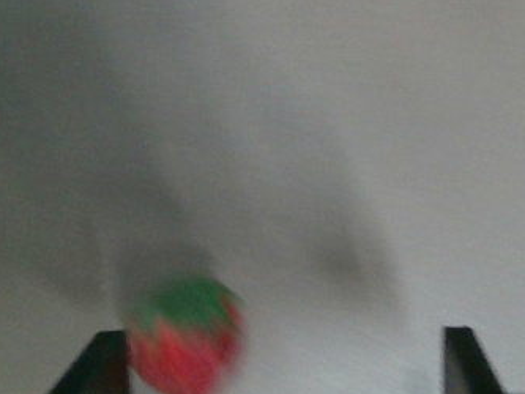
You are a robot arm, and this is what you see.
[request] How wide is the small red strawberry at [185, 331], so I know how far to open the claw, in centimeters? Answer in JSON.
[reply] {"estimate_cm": 3.2}
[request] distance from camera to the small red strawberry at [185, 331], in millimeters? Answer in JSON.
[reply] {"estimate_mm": 173}
